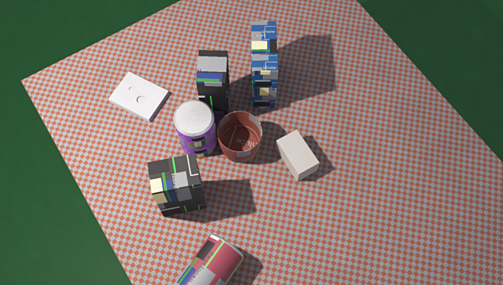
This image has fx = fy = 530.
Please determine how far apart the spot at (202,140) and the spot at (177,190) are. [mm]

129

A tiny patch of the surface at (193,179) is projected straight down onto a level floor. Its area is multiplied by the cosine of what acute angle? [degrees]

0

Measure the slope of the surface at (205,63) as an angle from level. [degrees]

0

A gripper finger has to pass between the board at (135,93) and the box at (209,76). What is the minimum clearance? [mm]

75

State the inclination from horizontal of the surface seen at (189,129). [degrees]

1

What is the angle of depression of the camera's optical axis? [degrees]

66

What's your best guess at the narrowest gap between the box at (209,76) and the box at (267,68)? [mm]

44

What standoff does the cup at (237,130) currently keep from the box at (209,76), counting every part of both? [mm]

13

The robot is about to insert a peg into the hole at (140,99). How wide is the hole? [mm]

19

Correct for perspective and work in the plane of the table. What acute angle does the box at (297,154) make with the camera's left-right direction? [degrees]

60

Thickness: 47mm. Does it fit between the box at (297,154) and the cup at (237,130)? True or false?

false

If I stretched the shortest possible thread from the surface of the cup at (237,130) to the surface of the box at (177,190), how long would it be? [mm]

62

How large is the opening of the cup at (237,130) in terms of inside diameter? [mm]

83

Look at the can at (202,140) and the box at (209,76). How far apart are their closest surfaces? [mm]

5

